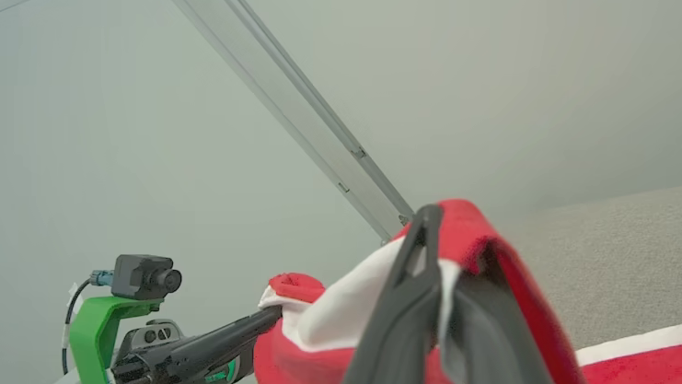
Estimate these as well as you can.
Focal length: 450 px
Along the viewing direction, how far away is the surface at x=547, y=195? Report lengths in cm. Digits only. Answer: 94.5
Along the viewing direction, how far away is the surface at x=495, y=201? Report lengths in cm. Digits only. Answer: 107.0
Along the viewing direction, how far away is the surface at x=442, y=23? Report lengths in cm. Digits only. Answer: 83.5
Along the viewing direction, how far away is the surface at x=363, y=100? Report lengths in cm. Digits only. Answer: 112.9
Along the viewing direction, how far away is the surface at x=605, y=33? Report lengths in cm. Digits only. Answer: 64.3
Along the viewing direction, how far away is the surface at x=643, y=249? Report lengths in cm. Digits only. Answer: 37.6
